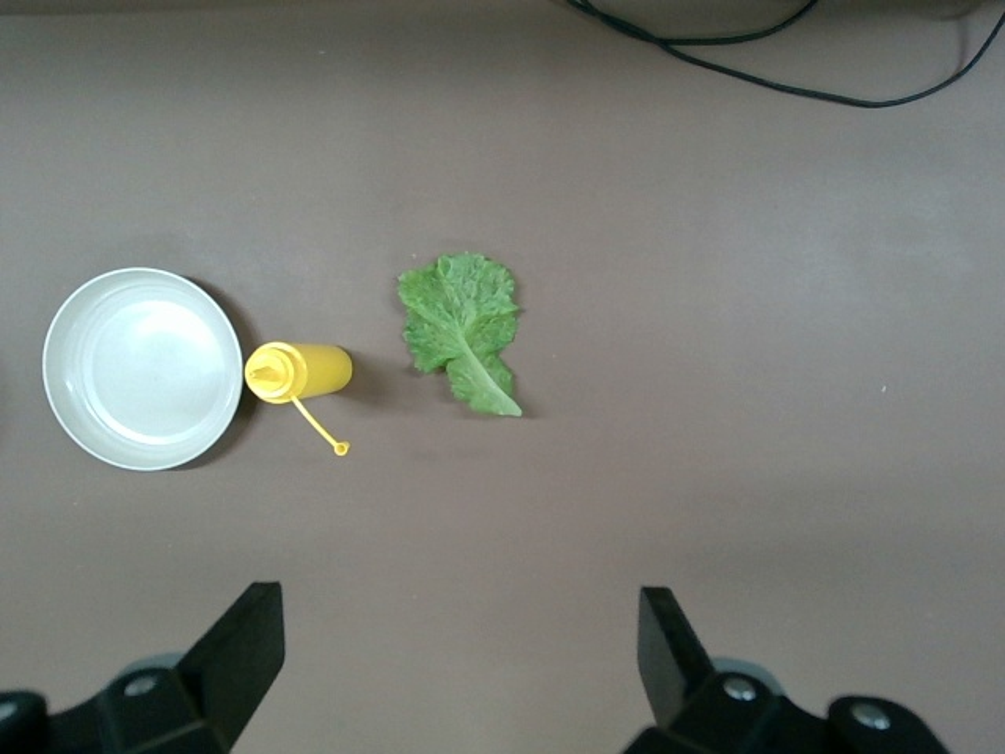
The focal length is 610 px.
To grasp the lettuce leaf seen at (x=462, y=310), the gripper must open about 4in.
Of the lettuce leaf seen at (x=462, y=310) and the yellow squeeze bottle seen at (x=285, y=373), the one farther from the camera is the lettuce leaf.
